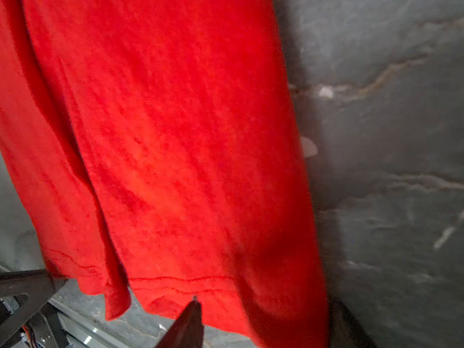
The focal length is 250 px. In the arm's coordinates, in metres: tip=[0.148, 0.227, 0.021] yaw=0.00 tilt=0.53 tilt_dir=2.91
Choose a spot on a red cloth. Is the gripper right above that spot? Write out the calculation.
Red cloth: at (114, 50)
Going straight down, the gripper lands at: (265, 312)
Error right in the image ≈ -0.064 m
Error up in the image ≈ 0.086 m
Image right, in the arm's axes = (cos(yaw), sin(yaw)) = (cos(0.00), sin(0.00)) = (1.000, 0.000)
Image up, in the arm's axes = (-sin(yaw), cos(yaw)) = (0.000, 1.000)
Move = error right × image right + error up × image up = -0.064 × (1.000, 0.000) + 0.086 × (0.000, 1.000) = (-0.064, 0.086) m
Target = tip + move = (0.148, 0.227) + (-0.064, 0.086) = (0.084, 0.313) m
Length of the move = √((-0.064)² + 0.086²) = 0.107 m
Lined up (within 0.02 m)? 0.107 ≥ 0.02, so no
